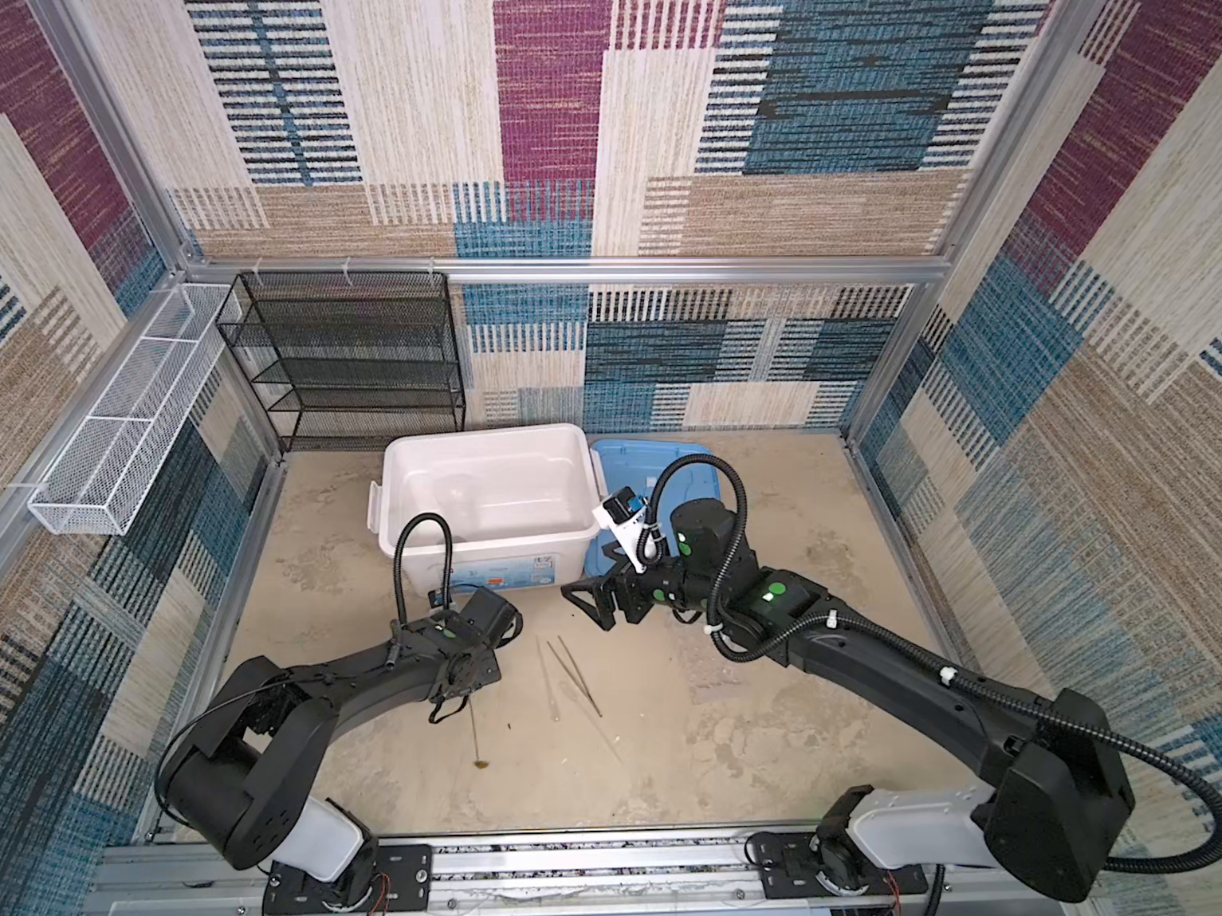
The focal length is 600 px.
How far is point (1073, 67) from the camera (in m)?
0.762
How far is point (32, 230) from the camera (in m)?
0.682
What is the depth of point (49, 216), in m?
0.709
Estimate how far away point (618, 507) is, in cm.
67.2
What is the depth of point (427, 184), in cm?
87.8
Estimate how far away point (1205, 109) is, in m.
0.603
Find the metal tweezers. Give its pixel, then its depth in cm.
(583, 687), 90.1 cm
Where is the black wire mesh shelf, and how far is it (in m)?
(326, 353), 1.109 m
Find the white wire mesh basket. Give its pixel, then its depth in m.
(102, 485), 0.711 m
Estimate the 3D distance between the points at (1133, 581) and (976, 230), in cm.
55.9
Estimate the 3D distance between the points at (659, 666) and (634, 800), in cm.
19.5
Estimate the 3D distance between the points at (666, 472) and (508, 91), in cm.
54.6
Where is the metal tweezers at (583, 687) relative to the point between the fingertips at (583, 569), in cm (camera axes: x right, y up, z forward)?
0.9, -19.1, 12.3
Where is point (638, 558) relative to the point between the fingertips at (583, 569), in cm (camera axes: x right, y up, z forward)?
5.6, 2.4, -9.8
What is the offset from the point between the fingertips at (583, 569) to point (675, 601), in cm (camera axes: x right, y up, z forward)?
9.5, -2.2, -11.0
